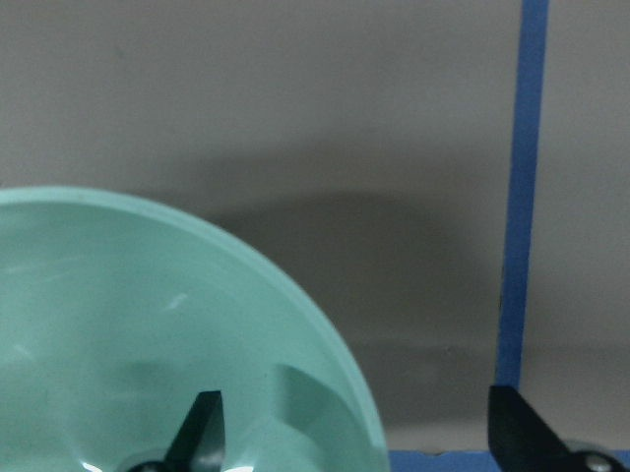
- Should the gripper go up or down in the onboard camera view so it's aimed squarely at the green bowl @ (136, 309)?
A) down
B) up
- B
- How far is the green bowl laterally from where the fingertips are?
A) 7.6 cm left
B) 7.6 cm right
- A
